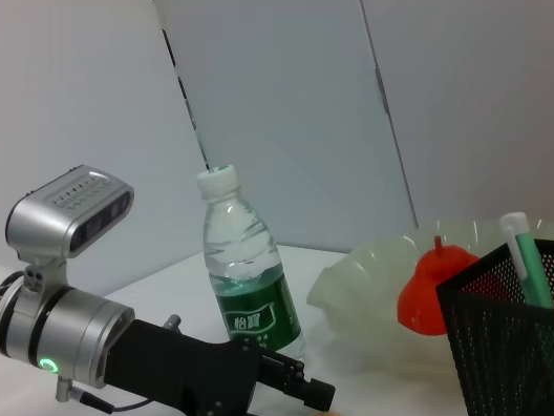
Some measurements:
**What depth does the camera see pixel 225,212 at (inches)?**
19.8

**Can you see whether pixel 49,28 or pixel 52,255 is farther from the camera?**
pixel 49,28

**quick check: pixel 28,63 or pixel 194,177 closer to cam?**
pixel 28,63

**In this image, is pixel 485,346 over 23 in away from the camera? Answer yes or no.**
No

